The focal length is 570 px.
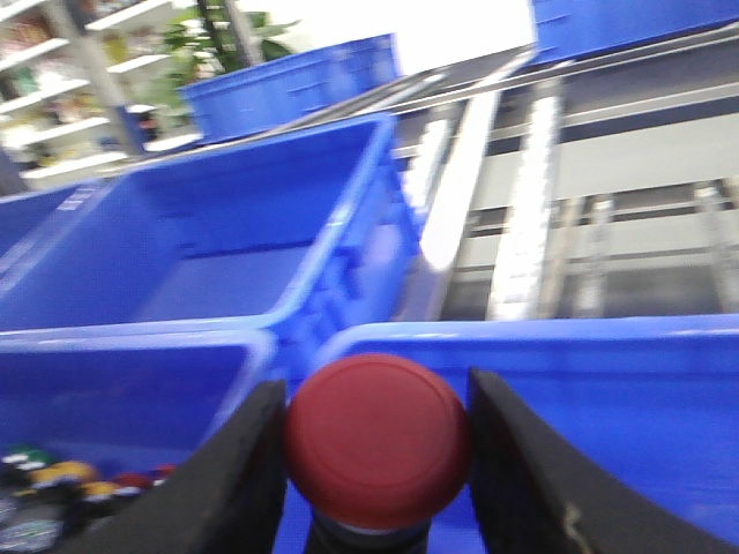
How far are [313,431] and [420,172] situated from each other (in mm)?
786

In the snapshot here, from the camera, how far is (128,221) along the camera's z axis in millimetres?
815

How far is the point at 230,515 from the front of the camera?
0.243 feet

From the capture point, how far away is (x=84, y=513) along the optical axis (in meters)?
0.53

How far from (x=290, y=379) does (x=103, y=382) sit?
8.03 inches

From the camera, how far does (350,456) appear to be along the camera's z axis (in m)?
0.09

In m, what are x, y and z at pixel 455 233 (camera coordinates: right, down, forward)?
(0.108, -0.036, 0.686)

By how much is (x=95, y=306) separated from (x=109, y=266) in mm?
59

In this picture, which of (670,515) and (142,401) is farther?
(142,401)

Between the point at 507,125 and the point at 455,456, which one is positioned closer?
the point at 455,456

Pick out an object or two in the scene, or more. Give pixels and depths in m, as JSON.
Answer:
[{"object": "dark red button", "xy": [378, 433], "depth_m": 0.096}, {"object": "empty blue box", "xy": [577, 332], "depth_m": 0.319}]

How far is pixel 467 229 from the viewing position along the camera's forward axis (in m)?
0.75

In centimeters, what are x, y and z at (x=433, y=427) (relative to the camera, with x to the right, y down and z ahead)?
(1.2, 2.9, 9.9)

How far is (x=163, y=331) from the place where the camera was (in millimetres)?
468

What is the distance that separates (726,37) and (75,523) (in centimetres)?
99.1

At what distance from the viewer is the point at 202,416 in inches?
20.13

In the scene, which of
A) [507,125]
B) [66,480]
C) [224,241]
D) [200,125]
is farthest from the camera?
[200,125]

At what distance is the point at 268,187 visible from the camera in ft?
2.47
